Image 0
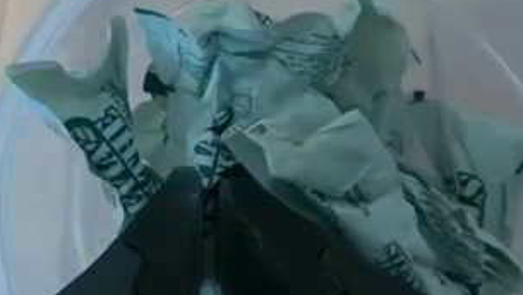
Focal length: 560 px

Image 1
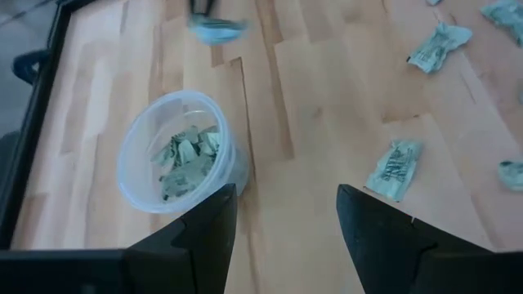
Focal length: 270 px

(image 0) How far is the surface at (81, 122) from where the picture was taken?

10.2 cm

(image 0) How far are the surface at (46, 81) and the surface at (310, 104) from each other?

5.0 cm

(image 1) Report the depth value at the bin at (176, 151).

24.6 cm

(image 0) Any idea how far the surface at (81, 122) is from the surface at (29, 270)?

3.2 cm

